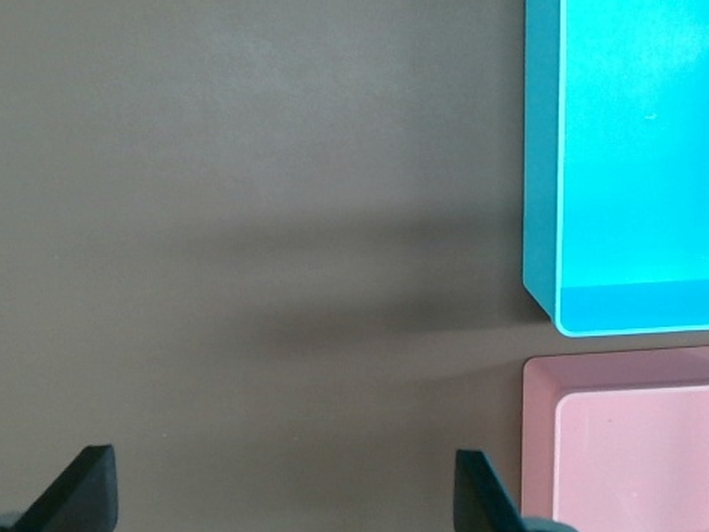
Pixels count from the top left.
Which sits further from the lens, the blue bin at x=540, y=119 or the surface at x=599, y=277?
the surface at x=599, y=277
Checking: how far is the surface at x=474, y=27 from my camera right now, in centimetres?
49.0 cm
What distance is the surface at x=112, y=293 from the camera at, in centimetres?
52.1 cm
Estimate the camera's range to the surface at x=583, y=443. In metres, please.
0.578 m
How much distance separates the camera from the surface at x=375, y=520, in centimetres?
58.5 cm
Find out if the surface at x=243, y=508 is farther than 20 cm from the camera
yes
